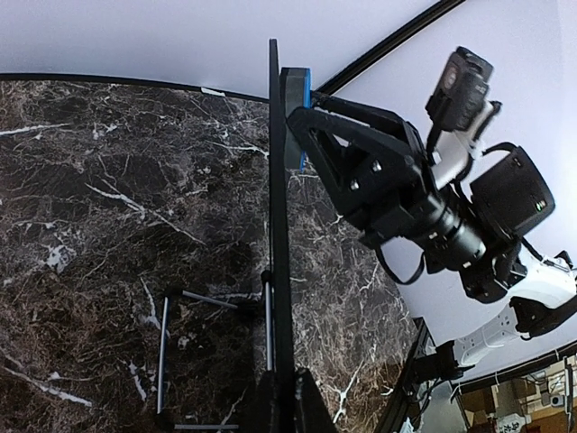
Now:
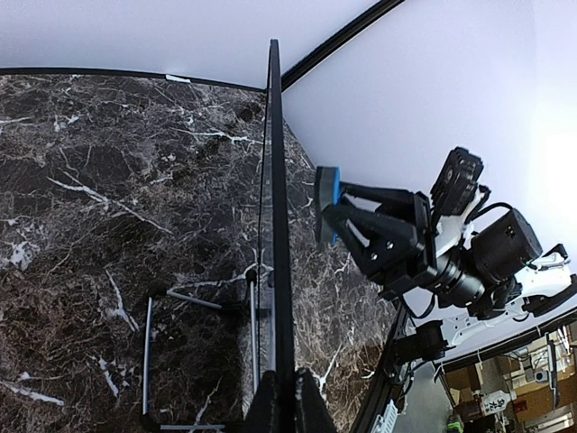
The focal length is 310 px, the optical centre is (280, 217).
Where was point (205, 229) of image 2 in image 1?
[237, 242]
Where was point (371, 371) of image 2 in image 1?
[390, 388]
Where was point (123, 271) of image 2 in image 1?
[158, 279]
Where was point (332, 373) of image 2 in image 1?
[352, 389]
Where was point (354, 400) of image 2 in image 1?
[372, 417]
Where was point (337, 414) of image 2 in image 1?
[355, 429]
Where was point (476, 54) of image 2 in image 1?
[504, 75]
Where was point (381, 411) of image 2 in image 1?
[397, 429]
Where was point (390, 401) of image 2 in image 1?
[407, 419]
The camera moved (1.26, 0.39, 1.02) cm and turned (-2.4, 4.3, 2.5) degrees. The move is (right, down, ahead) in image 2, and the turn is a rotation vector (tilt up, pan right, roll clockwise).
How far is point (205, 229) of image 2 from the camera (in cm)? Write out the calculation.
Match in image 1: (237, 242)
Lens distortion: small
Corrected for the turn = (237, 242) rotated by (2.4, -4.3, -2.5) degrees = (214, 232)
Shift in x = 214 - 205 = 9 px, too small to triangulate
Depth by eye ≈ 42.2 cm
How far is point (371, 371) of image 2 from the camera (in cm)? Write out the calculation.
Match in image 1: (390, 388)
Lens distortion: too large to triangulate
Depth by eye ≈ 56.3 cm
